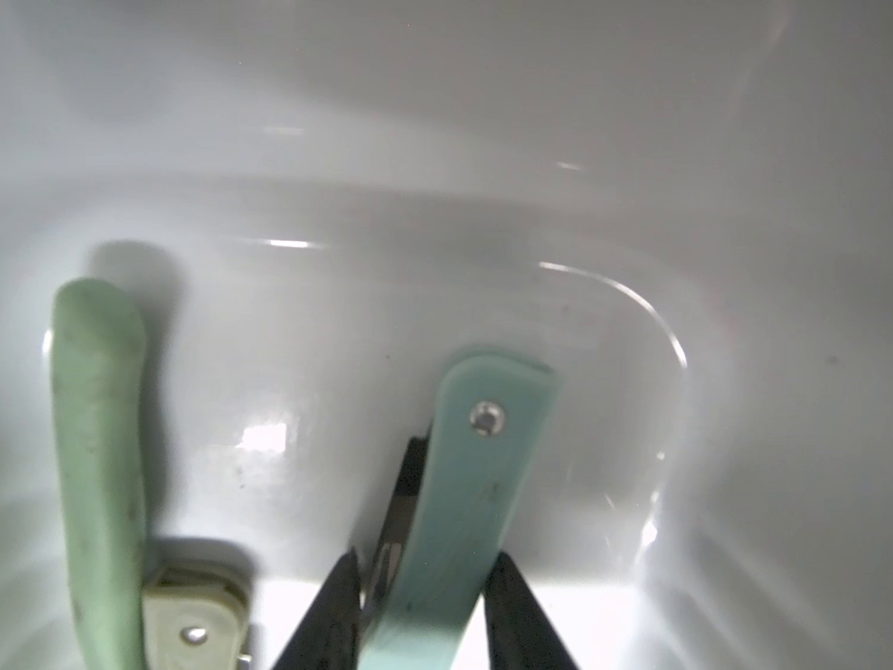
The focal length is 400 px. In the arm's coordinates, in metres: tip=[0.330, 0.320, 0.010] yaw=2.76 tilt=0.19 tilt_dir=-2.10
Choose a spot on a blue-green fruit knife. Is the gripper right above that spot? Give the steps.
Blue-green fruit knife: at (462, 491)
Spot straight below the gripper: (430, 574)
Gap right in the picture ≈ 0.006 m
Gap up in the picture ≈ 0.028 m
Picture right, in the arm's axes = (cos(yaw), sin(yaw)) = (cos(2.76), sin(2.76)) = (-0.928, 0.372)
Picture up, in the arm's axes = (-sin(yaw), cos(yaw)) = (-0.372, -0.928)
Move = gap right * picture right + gap up * picture up = 0.006 * (-0.928, 0.372) + 0.028 * (-0.372, -0.928) = (-0.016, -0.024) m
New position = tip + move = (0.330, 0.320) + (-0.016, -0.024) = (0.314, 0.296) m
Distance to move = sqrt((-0.016)^2 + (-0.024)^2) = 0.029 m
Lined up (within 0.02 m)? 0.029 >= 0.02, so no
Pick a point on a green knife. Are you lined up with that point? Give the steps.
Green knife: at (99, 460)
Spot straight below the gripper: (430, 574)
Gap right in the picture ≈ -0.060 m
Gap up in the picture ≈ 0.036 m
Picture right, in the arm's axes = (cos(yaw), sin(yaw)) = (cos(2.76), sin(2.76)) = (-0.928, 0.372)
Picture up, in the arm's axes = (-sin(yaw), cos(yaw)) = (-0.372, -0.928)
Move = gap right * picture right + gap up * picture up = -0.060 * (-0.928, 0.372) + 0.036 * (-0.372, -0.928) = (0.042, -0.056) m
New position = tip + move = (0.330, 0.320) + (0.042, -0.056) = (0.372, 0.264) m
Distance to move = sqrt(0.042^2 + (-0.056)^2) = 0.070 m
Lined up (within 0.02 m)? 0.070 >= 0.02, so no
